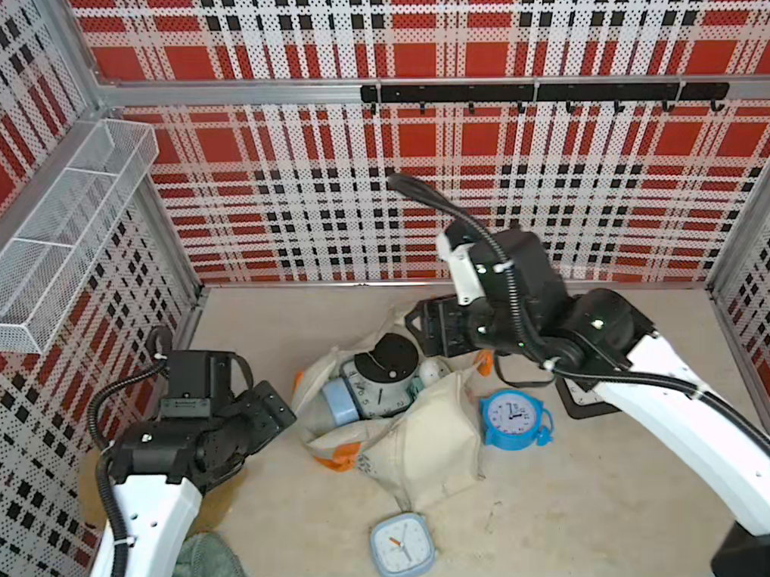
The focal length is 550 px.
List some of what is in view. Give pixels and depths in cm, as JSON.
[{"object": "black hook rail", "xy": [569, 93], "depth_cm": 88.6}, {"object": "black and white round clock", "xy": [389, 363], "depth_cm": 92.3}]
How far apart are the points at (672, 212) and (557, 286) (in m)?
0.76
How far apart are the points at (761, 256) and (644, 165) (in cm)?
31.9
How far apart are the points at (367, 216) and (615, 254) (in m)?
0.55
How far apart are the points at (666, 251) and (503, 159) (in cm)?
43.9
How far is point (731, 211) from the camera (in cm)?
112.6
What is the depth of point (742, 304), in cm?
119.4
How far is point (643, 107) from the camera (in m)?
0.96
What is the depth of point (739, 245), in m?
1.15
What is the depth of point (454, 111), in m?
0.96
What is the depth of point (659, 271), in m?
1.25
